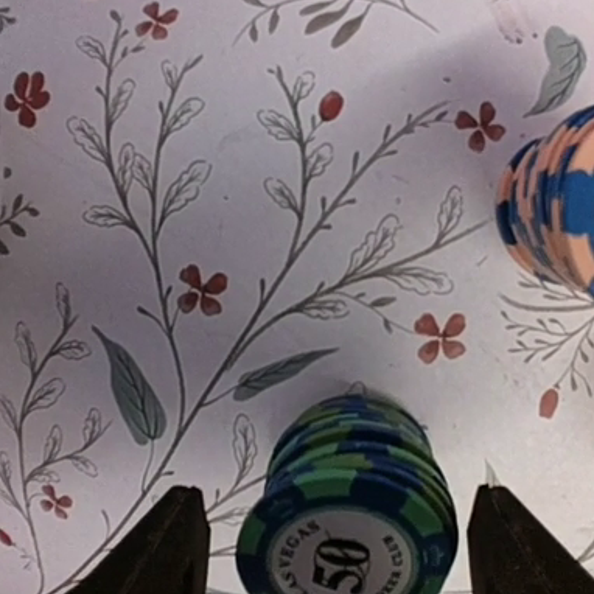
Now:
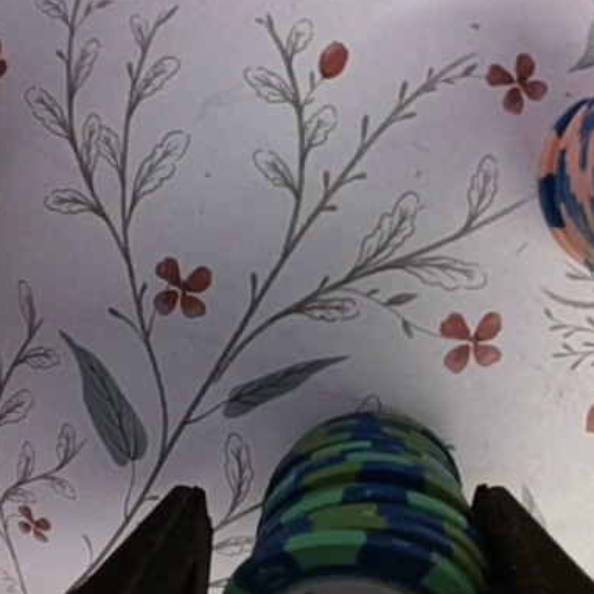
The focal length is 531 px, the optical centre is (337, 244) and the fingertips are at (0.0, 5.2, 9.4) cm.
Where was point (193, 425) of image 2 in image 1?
[207, 407]
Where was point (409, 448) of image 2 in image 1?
[389, 420]
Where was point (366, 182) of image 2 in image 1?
[355, 206]
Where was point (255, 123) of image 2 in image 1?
[266, 156]
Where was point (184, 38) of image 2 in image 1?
[207, 82]
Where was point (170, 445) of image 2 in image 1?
[186, 425]
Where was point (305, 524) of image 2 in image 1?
[308, 468]
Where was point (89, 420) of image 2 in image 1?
[115, 404]
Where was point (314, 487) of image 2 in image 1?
[313, 445]
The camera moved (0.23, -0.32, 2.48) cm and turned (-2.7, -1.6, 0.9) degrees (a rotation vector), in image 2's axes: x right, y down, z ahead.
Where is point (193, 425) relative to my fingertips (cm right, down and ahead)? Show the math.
Same point in image 1: (207, 407)
Lens distortion: noticeable, but triangulation still works here
Without the rotation = (207, 407) rotated by (2.7, 1.6, -0.9) degrees = (227, 381)
Parallax in y = 381 - 425 = -44 px
Pixels from centre = 381 - 244 = 137 px
Depth = (focal length * move down - pixels from centre * move ahead) / parallax = (531 * (-0.32) - 137 * 2.48) / (-44) = (-169.92 - 339.76) / (-44) = -509.68 / (-44) = 11.6 cm
Right of the camera ≈ -3.4 cm
Down from the camera ≈ 4.2 cm
Offset = (right, down, depth) - fingertips = (-3.4, 4.2, 11.6) - (0.0, 5.2, 9.4) = (-3.4, -1.0, 2.2) cm
Between the fingers? no
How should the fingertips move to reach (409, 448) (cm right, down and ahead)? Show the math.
Same point in image 1: (389, 420)
Lens distortion: noticeable, but triangulation still works here
Without the rotation = (389, 420) rotated by (2.7, 1.6, -0.9) degrees = (406, 392)
Parallax in y = 392 - 448 = -56 px
Pixels from centre = 392 - 244 = 148 px
Depth = (focal length * move down - pixels from centre * move ahead) / parallax = (531 * (-0.32) - 148 * 2.48) / (-56) = (-169.92 - 367.04) / (-56) = -536.96 / (-56) = 9.6 cm
Right of the camera ≈ 1.4 cm
Down from the camera ≈ 3.9 cm
Offset = (right, down, depth) - fingertips = (1.4, 3.9, 9.6) - (0.0, 5.2, 9.4) = (1.4, -1.3, 0.2) cm
Between the fingers? maybe
